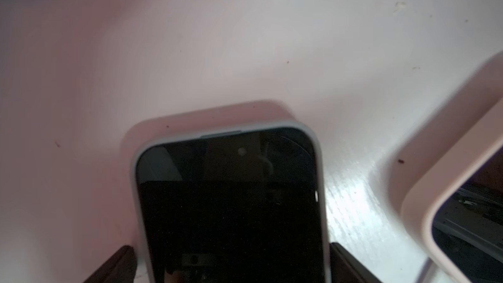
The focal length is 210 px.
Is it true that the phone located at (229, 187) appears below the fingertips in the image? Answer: No.
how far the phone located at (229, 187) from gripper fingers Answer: 3 centimeters.
